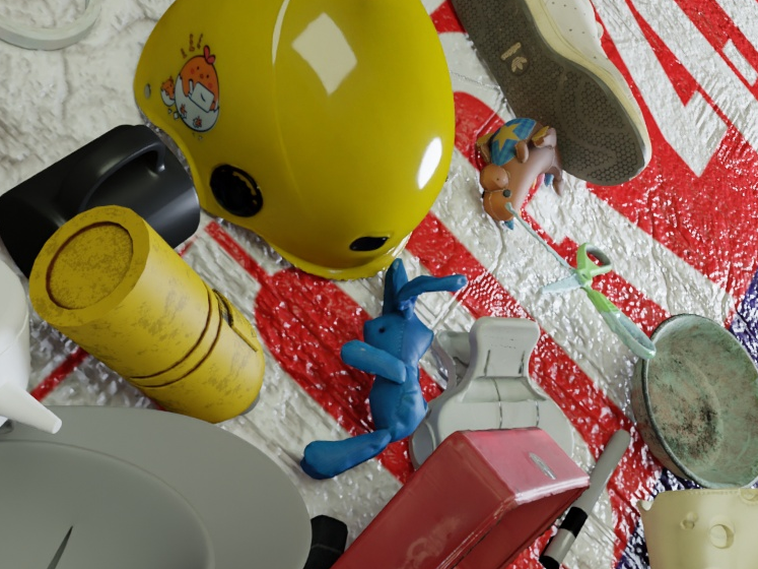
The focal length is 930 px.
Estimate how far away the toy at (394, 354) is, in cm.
61.7
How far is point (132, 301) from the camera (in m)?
0.49
